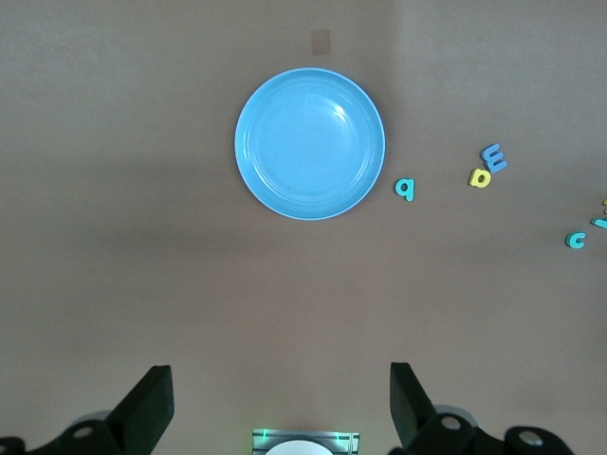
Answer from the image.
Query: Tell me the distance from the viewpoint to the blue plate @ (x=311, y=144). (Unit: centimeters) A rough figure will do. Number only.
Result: 50
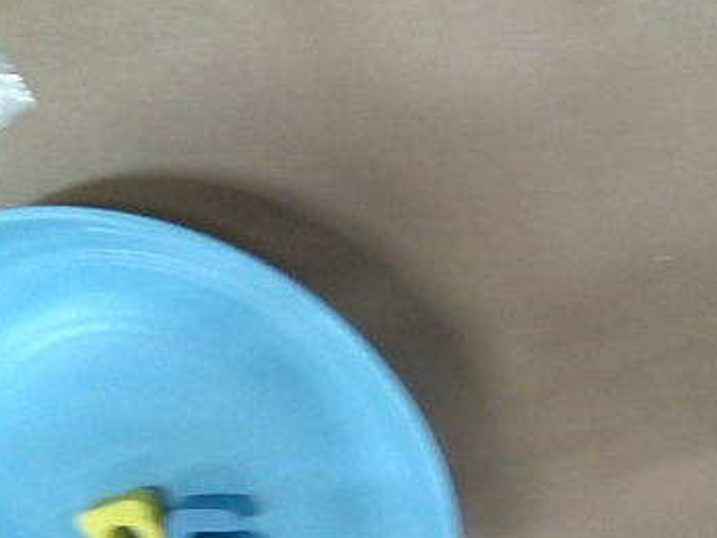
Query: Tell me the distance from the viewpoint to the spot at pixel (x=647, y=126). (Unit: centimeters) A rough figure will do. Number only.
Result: 19
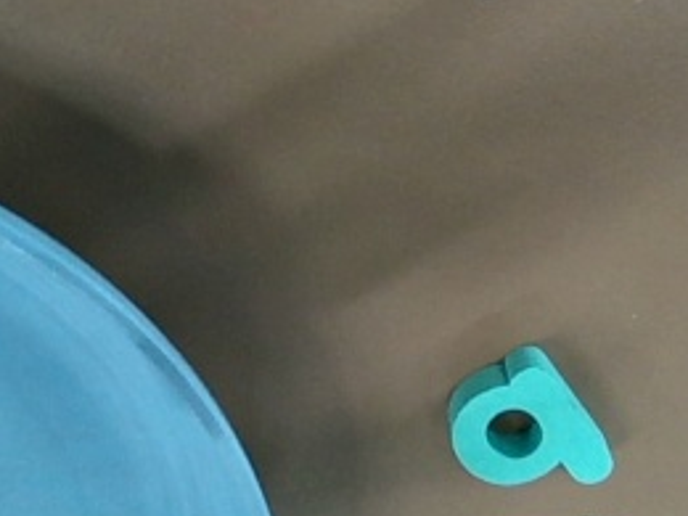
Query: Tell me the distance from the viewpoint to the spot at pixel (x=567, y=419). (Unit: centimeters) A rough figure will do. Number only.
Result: 20
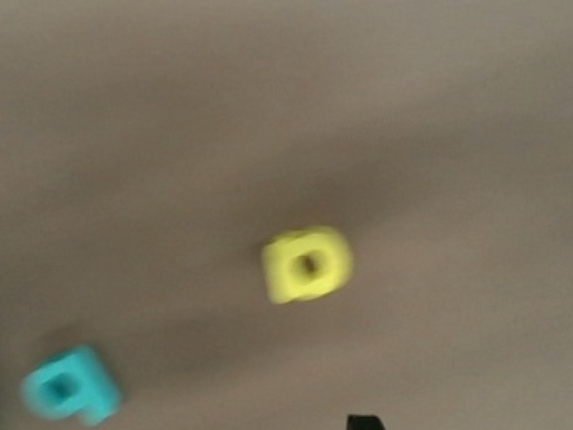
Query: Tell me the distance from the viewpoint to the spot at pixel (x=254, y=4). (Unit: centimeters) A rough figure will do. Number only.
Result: 20
